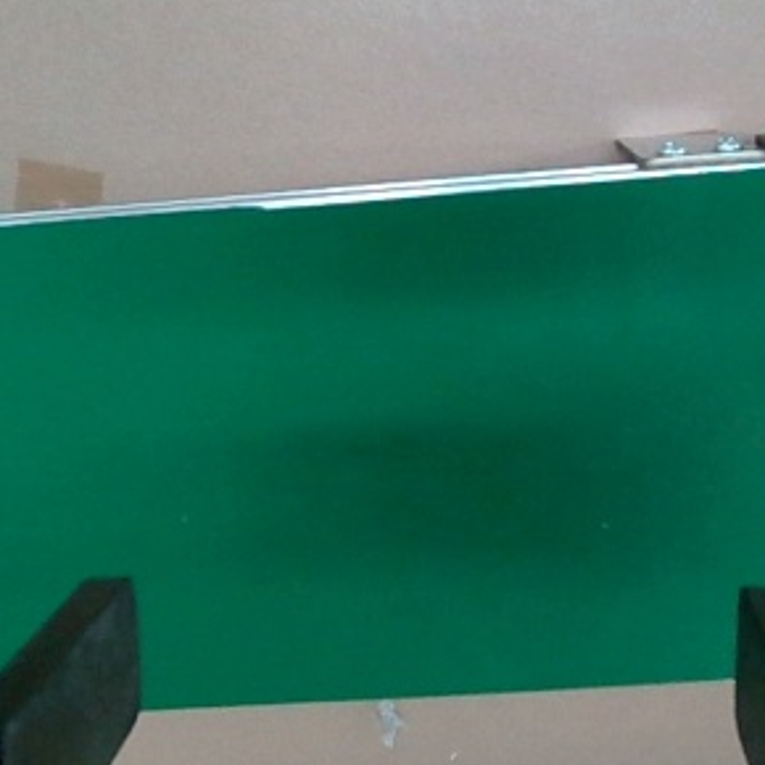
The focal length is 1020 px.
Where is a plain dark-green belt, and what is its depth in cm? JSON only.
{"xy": [455, 449], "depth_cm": 28.3}
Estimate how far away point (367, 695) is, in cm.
29.7
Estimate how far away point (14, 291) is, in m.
0.278
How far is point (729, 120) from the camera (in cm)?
33.3
